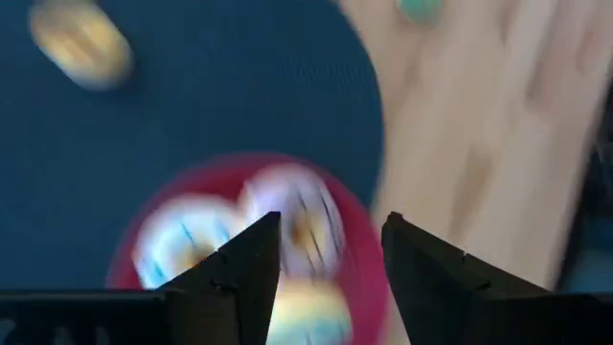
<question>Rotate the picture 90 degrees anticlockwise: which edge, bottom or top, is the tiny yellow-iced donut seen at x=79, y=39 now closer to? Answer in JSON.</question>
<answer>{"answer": "bottom"}</answer>
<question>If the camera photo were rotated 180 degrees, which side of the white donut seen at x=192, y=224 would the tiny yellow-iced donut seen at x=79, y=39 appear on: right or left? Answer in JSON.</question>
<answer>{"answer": "right"}</answer>
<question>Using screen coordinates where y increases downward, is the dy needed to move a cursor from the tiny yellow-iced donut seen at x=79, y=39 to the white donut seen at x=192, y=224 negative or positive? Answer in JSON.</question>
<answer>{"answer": "positive"}</answer>
